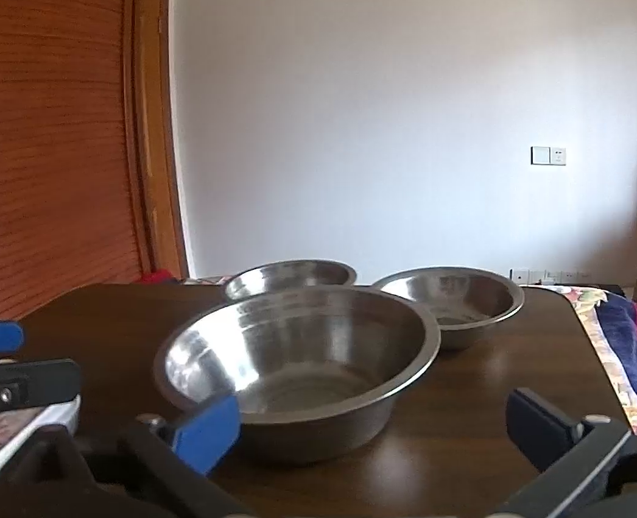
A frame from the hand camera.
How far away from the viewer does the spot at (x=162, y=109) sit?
219.0 centimeters.
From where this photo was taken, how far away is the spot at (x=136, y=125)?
132.2 centimeters.
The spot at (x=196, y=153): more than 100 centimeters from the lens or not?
Yes.
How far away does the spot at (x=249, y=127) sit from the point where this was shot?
220.8 centimeters.
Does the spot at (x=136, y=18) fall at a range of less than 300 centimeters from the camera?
Yes.
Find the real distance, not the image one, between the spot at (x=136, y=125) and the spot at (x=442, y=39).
132.6 centimeters.
